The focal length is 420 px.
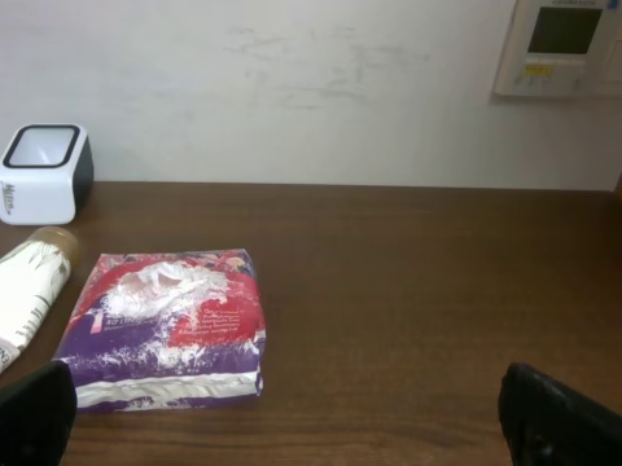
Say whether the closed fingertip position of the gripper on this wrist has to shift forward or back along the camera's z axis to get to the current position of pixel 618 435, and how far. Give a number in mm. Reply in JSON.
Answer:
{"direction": "back", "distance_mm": 29}

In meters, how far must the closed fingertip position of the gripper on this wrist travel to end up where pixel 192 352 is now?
0.180

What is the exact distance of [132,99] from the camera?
54.7 centimetres

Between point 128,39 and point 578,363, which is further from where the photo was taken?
point 128,39

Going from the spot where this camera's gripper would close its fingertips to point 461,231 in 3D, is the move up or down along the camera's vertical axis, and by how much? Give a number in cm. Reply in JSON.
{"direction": "up", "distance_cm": 3.7}

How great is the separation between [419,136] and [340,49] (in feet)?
0.558

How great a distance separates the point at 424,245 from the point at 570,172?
34.0 centimetres

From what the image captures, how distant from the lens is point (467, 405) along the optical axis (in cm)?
30.6

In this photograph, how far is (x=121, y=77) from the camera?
0.531 m

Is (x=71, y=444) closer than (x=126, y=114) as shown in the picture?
Yes

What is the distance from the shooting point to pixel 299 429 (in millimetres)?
276

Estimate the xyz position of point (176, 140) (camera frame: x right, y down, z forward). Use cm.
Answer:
(-19.0, -13.1, 58.2)

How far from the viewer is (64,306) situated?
356mm

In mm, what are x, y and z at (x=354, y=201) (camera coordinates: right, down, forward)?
(60, -44, 597)

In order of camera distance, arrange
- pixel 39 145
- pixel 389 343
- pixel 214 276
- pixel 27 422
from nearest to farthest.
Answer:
pixel 27 422, pixel 214 276, pixel 389 343, pixel 39 145

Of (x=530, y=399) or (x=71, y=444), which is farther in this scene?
(x=71, y=444)

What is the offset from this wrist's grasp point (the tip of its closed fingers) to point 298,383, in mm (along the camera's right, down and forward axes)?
(-3, 76, 214)

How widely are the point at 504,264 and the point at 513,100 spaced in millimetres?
266

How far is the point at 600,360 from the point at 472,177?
1.178 ft

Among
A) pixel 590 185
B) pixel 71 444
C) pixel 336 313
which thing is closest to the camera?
pixel 71 444

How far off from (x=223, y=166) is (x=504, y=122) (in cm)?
41.2

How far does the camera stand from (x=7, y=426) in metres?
0.070

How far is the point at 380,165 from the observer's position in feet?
2.087

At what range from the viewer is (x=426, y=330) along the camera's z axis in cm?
37.2

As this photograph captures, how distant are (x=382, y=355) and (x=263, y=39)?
0.409m

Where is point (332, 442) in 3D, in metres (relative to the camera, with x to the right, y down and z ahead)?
(0.013, 0.134, 0.271)

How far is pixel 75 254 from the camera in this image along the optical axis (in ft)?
1.268
